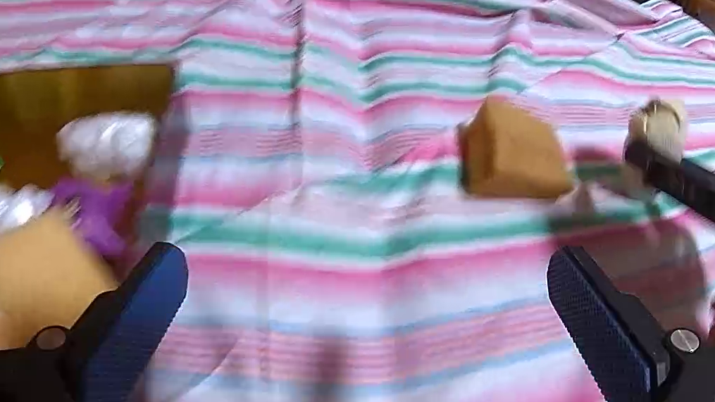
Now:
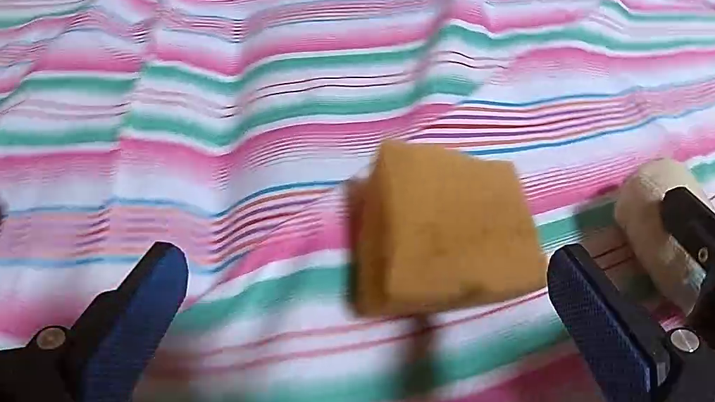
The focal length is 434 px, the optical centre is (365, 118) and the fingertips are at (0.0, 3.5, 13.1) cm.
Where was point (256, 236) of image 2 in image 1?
[404, 148]
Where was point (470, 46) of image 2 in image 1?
[522, 62]
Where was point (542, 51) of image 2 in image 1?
[570, 71]
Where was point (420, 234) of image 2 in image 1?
[512, 141]
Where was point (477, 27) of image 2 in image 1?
[527, 50]
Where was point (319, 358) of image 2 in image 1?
[448, 214]
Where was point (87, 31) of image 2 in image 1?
[242, 12]
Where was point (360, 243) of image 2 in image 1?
[470, 155]
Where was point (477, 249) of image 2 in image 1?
[538, 157]
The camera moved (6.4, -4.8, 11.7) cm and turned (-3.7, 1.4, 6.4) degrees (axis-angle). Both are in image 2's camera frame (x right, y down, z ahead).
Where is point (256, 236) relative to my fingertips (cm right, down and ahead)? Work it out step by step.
Match in image 1: (404, 148)
Lens distortion: small
Without the rotation = (404, 148) rotated by (3.7, -1.4, -6.4) degrees = (395, 116)
Shift in x = 395 − 256 = 139 px
Pixels from centre = 395 − 365 = 30 px
Depth = (focal length × move right − pixels from centre × move ahead) ÷ shift = (434 × 6.4 − 30 × 11.7) ÷ 139 = (2777.6 − 351) ÷ 139 = 2426.6 ÷ 139 = 17.5 cm
Right of the camera ≈ -4.6 cm
Down from the camera ≈ 5.0 cm
From the fingertips = (right, down, depth) − fingertips = (-4.6, 5.0, 17.5) − (0.0, 3.5, 13.1) = (-4.6, 1.5, 4.4) cm
Would closing now pinch that exact spot? no
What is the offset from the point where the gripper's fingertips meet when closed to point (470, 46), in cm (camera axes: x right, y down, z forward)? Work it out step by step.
Match in image 1: (522, 62)
Lens distortion: too large to triangulate
Depth ≈ 27.5 cm
Right of the camera ≈ 6.8 cm
Down from the camera ≈ -4.7 cm
From the fingertips = (right, down, depth) − fingertips = (6.8, -4.7, 27.5) − (0.0, 3.5, 13.1) = (6.8, -8.2, 14.4) cm
Would closing now pinch that exact spot? no
